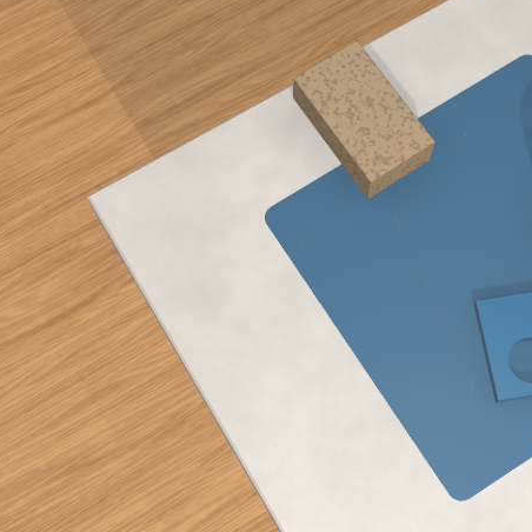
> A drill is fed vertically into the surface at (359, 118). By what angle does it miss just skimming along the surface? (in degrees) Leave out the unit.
90
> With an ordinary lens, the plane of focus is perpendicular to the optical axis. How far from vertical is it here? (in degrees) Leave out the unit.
73
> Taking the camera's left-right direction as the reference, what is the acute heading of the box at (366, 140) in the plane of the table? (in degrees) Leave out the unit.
57
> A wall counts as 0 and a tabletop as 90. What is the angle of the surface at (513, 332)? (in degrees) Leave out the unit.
90
